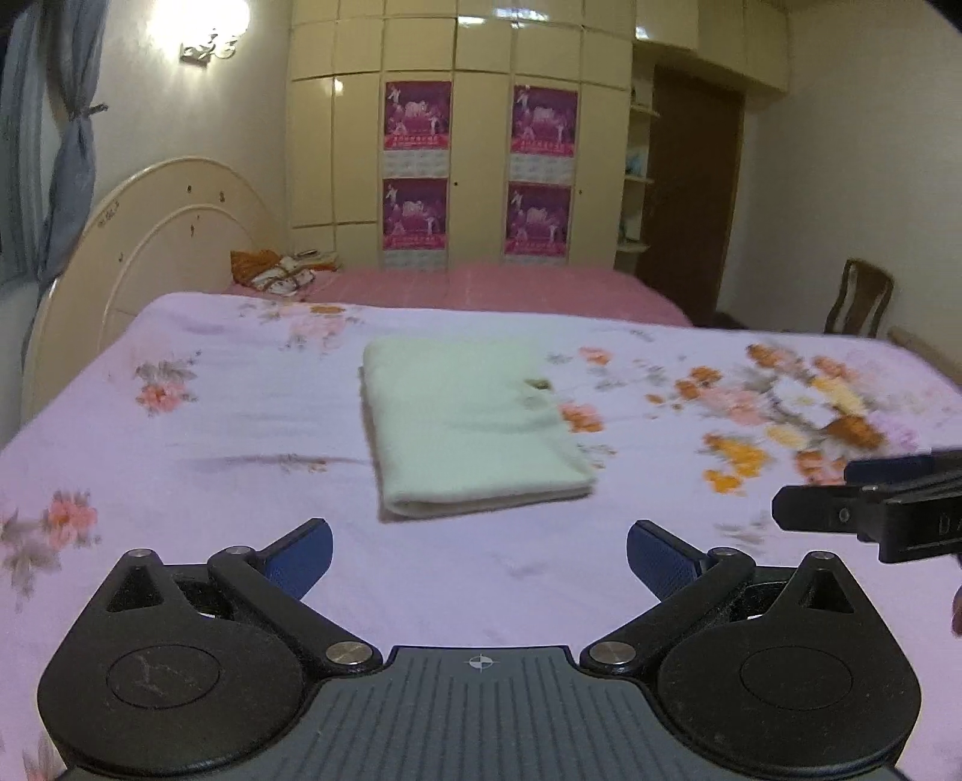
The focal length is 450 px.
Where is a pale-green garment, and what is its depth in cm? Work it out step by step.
Location: (472, 432)
Opposite edges: (372, 432), (557, 406)
Span in the image = sqrt((557 - 372)^2 + (432 - 406)^2) = 187 px
Actual span ≈ 18.0 cm
Distance from the camera = focal length * actual span / span in the image = 450 * 18.0 / 187 = 43.3 cm
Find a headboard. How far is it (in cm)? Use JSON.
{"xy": [165, 231], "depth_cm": 110.7}
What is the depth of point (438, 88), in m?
2.007
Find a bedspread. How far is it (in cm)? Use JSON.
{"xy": [215, 429], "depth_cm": 40.0}
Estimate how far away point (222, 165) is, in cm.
139.3
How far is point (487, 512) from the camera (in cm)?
34.6
